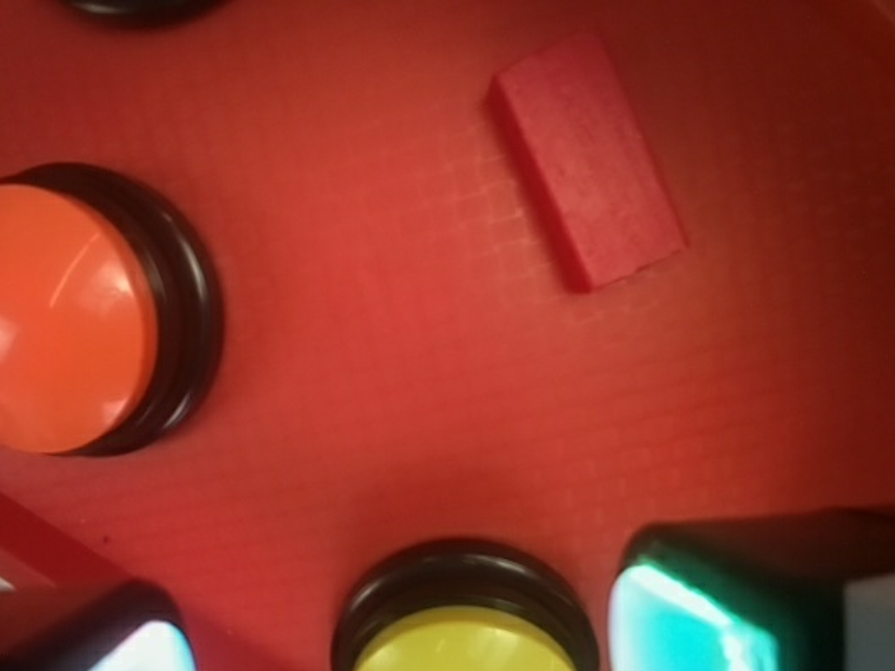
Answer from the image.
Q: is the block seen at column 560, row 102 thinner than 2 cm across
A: no
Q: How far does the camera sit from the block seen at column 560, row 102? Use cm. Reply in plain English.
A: It's about 13.8 cm away.
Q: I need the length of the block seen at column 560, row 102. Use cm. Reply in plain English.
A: It comes to about 6.1 cm.
